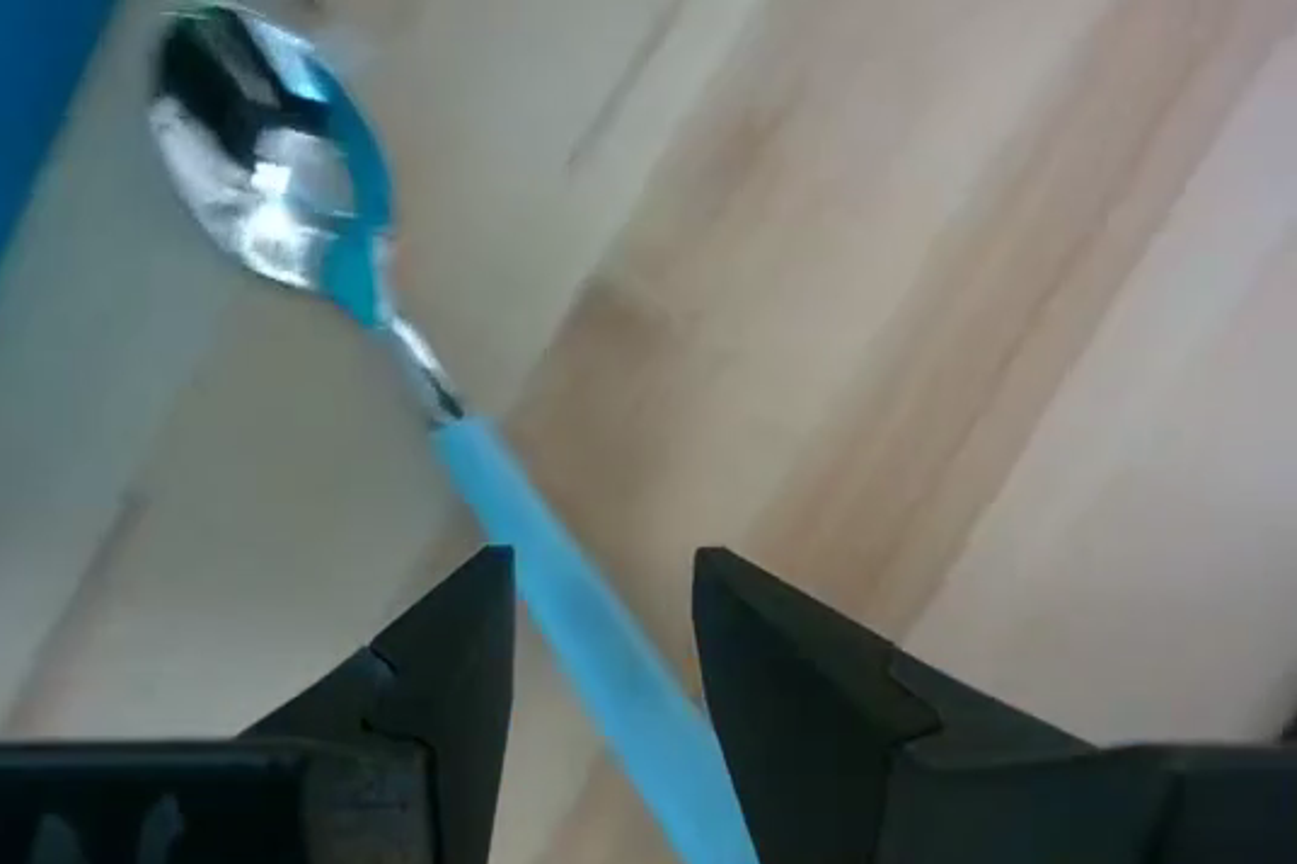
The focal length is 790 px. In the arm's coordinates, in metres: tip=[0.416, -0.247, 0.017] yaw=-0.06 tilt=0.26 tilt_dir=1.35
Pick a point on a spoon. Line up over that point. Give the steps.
Spoon: at (526, 521)
Where the gripper would land: (596, 558)
Error right in the picture ~ -0.010 m
Error up in the picture ~ 0.006 m
Picture right, in the arm's axes = (cos(yaw), sin(yaw)) = (cos(-0.06), sin(-0.06)) = (0.998, -0.060)
Picture up, in the arm's axes = (-sin(yaw), cos(yaw)) = (0.060, 0.998)
Move = error right * picture right + error up * picture up = -0.010 * (0.998, -0.060) + 0.006 * (0.060, 0.998) = (-0.010, 0.007) m
New position = tip + move = (0.416, -0.247) + (-0.010, 0.007) = (0.406, -0.240) m
Distance to move = sqrt((-0.010)**2 + 0.007**2) = 0.012 m
Already lined up (within 0.02 m)? 0.012 < 0.02, so yes
